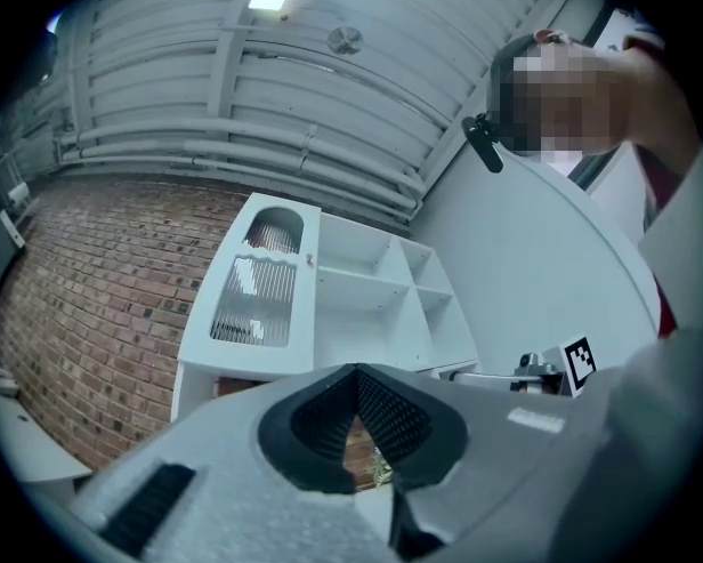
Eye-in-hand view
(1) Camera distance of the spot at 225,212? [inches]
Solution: 35.1
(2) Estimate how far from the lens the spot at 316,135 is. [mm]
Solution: 1171
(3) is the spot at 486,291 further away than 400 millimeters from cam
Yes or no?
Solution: yes
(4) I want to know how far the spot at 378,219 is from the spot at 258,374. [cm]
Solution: 154.4
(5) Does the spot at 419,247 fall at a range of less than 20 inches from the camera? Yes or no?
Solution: no
